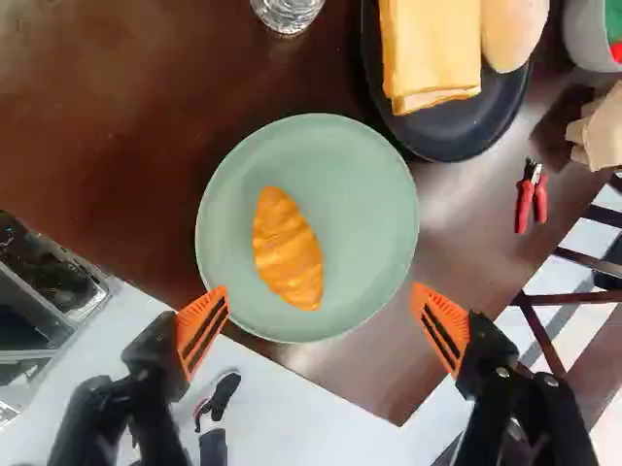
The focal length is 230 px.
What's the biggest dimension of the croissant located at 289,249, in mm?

About 110mm

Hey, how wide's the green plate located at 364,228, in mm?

About 252mm

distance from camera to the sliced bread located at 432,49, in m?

About 0.21m

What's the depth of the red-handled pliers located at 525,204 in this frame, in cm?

About 37cm

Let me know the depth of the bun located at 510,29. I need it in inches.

About 9in

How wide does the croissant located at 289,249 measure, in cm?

About 7cm

